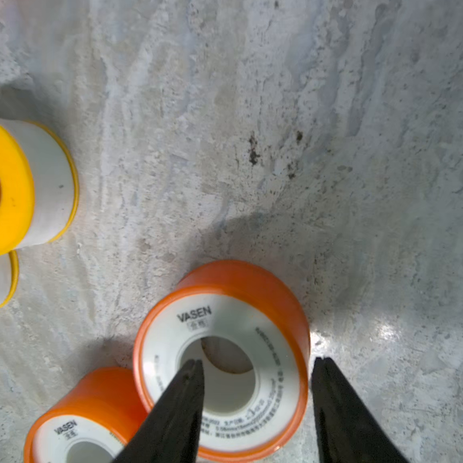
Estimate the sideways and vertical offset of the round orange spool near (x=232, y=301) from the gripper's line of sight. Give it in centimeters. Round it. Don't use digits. one centimetre to the left, two centimetres up
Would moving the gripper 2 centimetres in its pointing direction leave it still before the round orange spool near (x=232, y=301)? no
